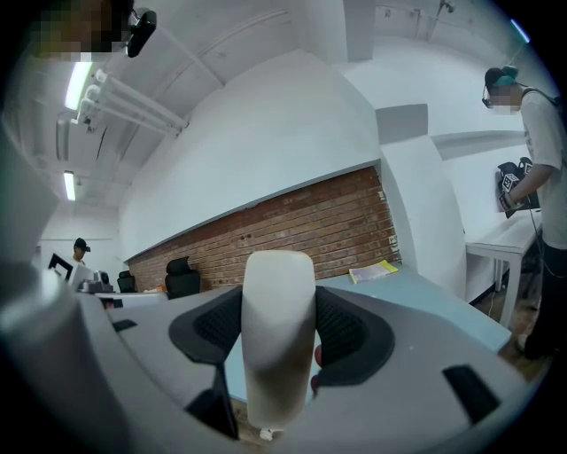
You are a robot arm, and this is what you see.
Could you tell me how far apart the point at column 310, row 183 and the point at column 289, row 264 really are? [inches]
Answer: 32.8 inches
how far away is the point at column 172, row 227 from the point at column 396, row 294
[inches]
Answer: 77.0 inches
How far does the point at column 196, row 174 sit from the point at column 302, row 255? [inches]
Answer: 58.0 inches
What's farther from the viewpoint: the point at column 196, row 174 or the point at column 289, row 264?
Answer: The point at column 196, row 174
From the camera, how far is the point at column 310, row 183? [inches]
Answer: 33.4 inches
Given 7 inches, is the point at column 302, row 255 nearer the camera than that?
Answer: Yes
does the point at column 396, row 294 sit closer to the lens than the point at column 172, row 227 does
Answer: Yes
